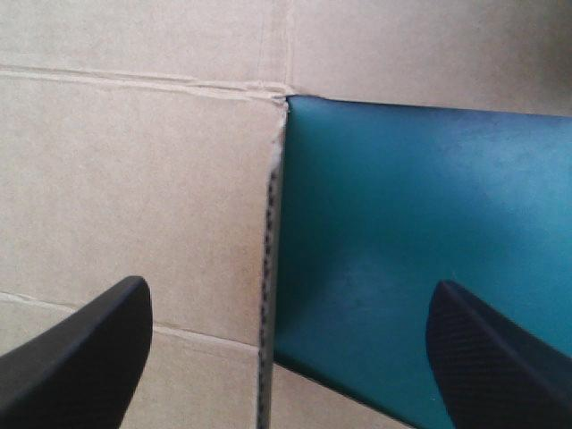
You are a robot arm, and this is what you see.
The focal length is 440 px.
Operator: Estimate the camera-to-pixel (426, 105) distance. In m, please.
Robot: I'd estimate 0.148 meters.
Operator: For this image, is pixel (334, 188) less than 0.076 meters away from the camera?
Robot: No
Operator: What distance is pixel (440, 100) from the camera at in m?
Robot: 0.146 meters.
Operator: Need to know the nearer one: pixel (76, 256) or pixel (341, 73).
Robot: Closer: pixel (341, 73)
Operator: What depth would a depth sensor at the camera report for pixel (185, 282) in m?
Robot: 0.183 meters.
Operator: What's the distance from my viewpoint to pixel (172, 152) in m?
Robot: 0.174 meters, roughly.
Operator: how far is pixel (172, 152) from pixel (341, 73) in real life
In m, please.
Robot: Looks like 0.072 meters.
